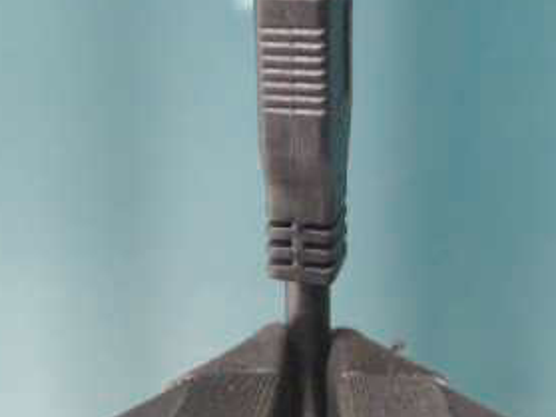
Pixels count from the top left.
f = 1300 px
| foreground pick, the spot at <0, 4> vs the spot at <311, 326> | spot at <311, 326> |
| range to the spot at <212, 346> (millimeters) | 274 |
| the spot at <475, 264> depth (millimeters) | 265 |
